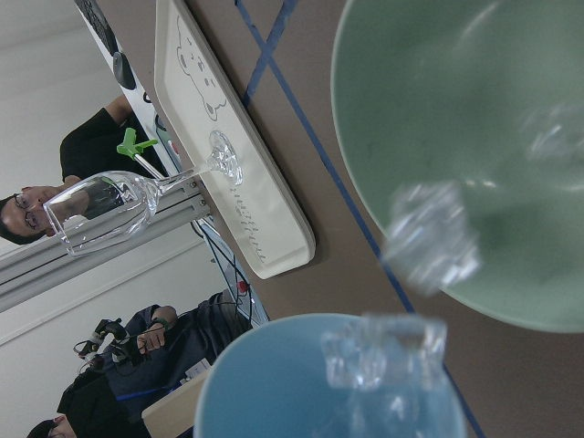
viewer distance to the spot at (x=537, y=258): 6.8 in
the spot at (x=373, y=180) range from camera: 7.9 in
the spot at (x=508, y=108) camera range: 6.9 in
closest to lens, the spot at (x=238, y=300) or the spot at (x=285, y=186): The spot at (x=285, y=186)
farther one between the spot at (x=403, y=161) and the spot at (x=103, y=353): The spot at (x=103, y=353)
